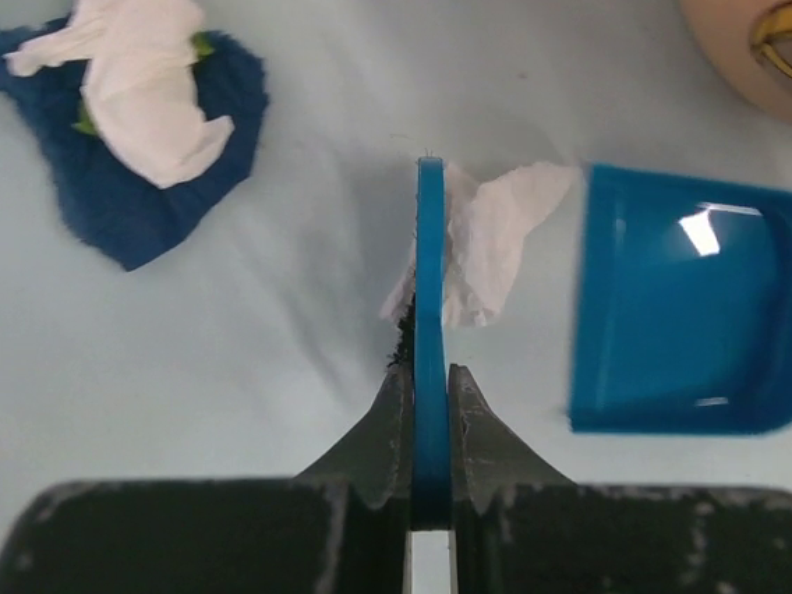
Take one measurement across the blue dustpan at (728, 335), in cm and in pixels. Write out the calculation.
Actual span ≈ 12.3 cm
Edge pixels: (720, 432), (741, 186)
Span in the image = √((741 - 720)² + (432 - 186)²) = 247 px
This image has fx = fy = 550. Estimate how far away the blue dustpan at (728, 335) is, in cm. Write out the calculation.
Depth = focal length · actual span / span in the image = 550 · 12.3 / 247 = 27.4 cm
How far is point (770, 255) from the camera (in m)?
0.260
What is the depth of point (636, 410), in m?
0.274
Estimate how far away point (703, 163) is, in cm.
25.8
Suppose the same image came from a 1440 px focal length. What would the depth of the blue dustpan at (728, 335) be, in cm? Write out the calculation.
Depth = focal length · actual span / span in the image = 1440 · 12.3 / 247 = 71.7 cm
